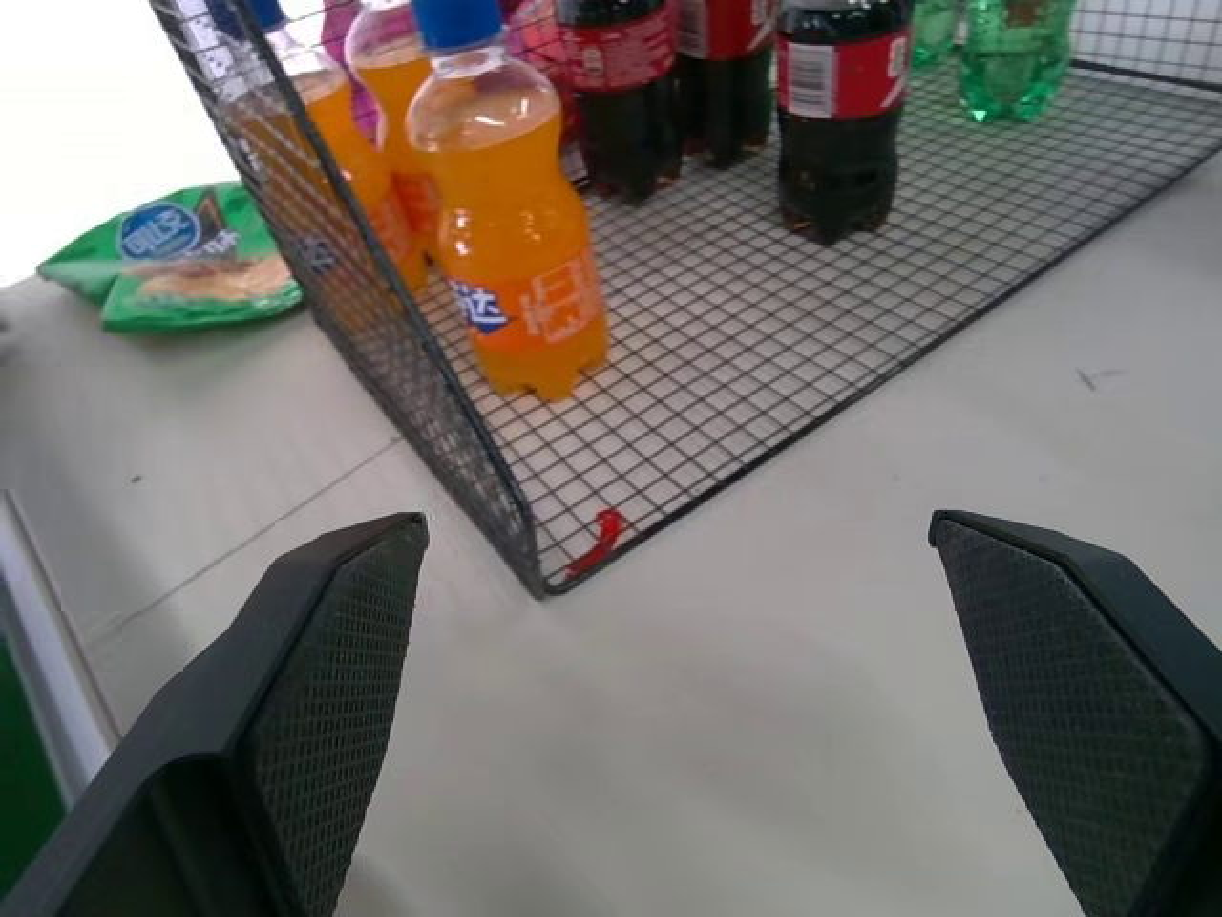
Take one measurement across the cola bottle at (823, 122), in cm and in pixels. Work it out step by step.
Actual span ≈ 5.4 cm
Edges: (779, 122), (898, 122)
Span in pixels = 898 − 779 = 119 px
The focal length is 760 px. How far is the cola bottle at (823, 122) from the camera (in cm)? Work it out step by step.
Distance = focal length × actual span / span in pixels = 760 × 5.4 / 119 = 34.5 cm
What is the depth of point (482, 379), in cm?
35.8
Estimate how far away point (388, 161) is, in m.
0.367
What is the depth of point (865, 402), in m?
0.299
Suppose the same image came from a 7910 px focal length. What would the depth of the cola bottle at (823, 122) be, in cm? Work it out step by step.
Distance = focal length × actual span / span in pixels = 7910 × 5.4 / 119 = 358.9 cm
